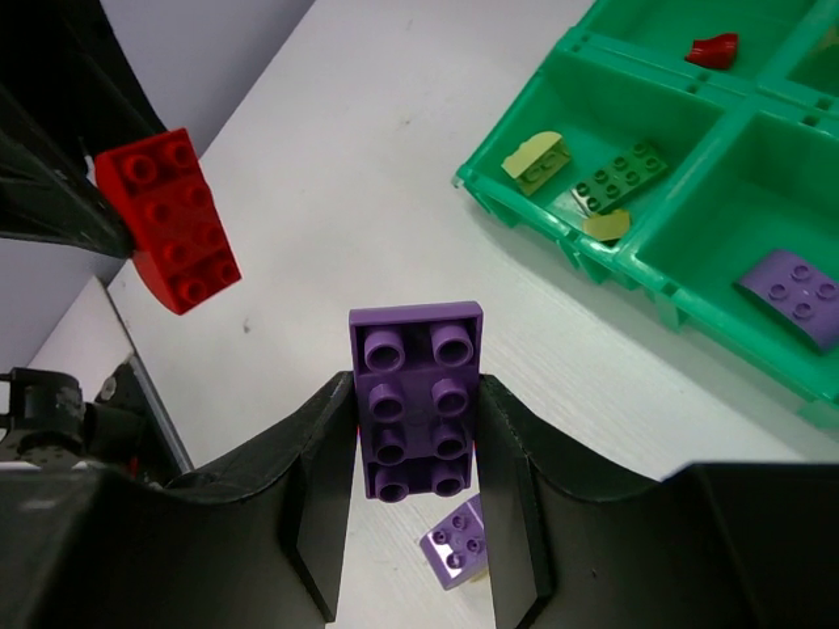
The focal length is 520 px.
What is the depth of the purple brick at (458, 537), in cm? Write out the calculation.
Actual size ≈ 3.6 cm
Endpoints: (447, 517), (478, 573)
Apparent size = √((478 - 447)² + (573 - 517)²) = 64 px
Depth = focal length × actual size / apparent size = 520 × 3.6 / 64 = 29.2 cm
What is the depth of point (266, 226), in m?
0.590
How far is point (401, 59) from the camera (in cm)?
56.1
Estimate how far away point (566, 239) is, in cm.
31.6
